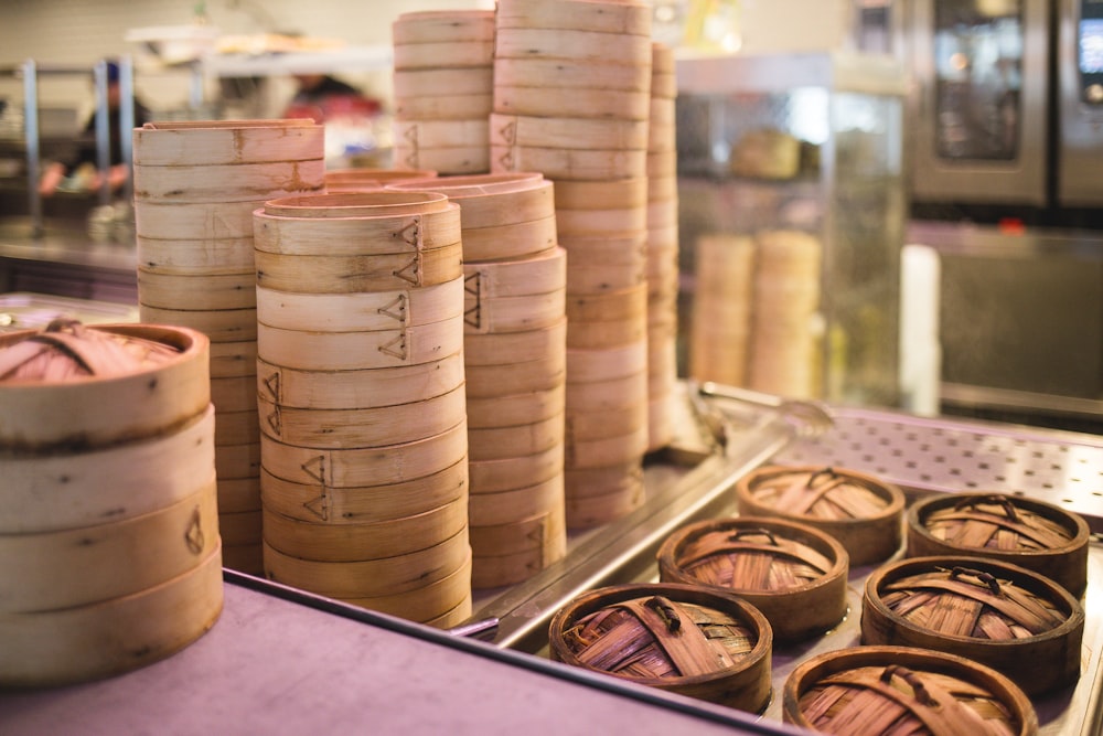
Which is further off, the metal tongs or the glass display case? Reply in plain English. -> The glass display case sits farther back.
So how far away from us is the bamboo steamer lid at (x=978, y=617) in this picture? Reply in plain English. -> 4.4 feet, roughly.
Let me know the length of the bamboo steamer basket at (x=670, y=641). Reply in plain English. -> close to 0.6 feet
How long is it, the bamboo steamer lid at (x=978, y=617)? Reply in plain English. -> Around 0.6 feet, longest side.
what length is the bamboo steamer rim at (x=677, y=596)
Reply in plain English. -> 0.6 feet or so.
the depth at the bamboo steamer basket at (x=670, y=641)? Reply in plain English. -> Roughly 4.2 feet from the viewpoint.
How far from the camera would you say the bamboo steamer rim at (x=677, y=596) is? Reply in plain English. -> Its depth is about 4.5 feet.
